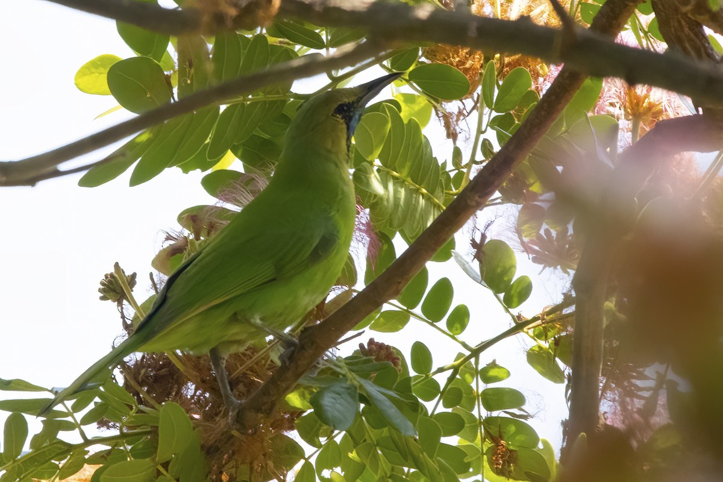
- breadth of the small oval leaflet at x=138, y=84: 19 millimetres
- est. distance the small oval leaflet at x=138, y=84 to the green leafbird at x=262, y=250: 85 millimetres
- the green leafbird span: 189 millimetres
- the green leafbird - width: 46 millimetres
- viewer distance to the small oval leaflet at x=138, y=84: 358 millimetres
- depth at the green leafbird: 408 millimetres
